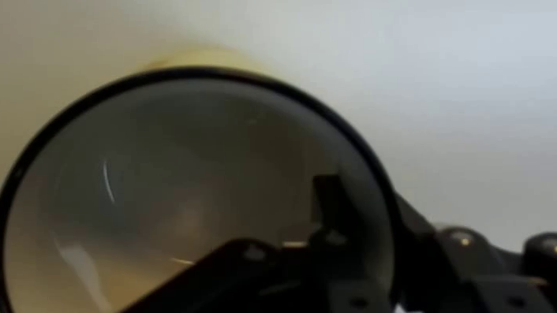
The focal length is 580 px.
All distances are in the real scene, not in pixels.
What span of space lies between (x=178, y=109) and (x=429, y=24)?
100mm

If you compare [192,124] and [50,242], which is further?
[192,124]

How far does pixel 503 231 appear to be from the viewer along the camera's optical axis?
24.9 cm

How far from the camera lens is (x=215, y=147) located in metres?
0.212

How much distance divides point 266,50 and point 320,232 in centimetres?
10.2

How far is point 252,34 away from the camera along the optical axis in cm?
21.3

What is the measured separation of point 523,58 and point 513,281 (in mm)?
149

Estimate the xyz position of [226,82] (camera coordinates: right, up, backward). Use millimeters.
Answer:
(-13, 18, -139)

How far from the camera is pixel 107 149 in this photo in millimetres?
208

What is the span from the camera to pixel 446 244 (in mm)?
127

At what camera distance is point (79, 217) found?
7.60 inches

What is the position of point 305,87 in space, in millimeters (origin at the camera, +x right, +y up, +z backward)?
(10, 27, -221)

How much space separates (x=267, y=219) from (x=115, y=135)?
0.209ft

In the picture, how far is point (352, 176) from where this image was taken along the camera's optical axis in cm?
14.9

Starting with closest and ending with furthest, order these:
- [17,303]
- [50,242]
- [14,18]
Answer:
[17,303]
[50,242]
[14,18]

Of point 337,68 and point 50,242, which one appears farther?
point 337,68

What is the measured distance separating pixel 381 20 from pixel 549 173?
9.7 centimetres

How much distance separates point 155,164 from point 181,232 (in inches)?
1.10

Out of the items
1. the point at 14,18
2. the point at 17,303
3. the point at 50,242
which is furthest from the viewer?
the point at 14,18

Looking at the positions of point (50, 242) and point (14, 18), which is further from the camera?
point (14, 18)

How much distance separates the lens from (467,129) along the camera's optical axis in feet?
0.772

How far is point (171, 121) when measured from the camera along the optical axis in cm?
20.9

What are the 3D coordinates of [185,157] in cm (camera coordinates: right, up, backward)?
(-3.4, 0.0, -21.3)
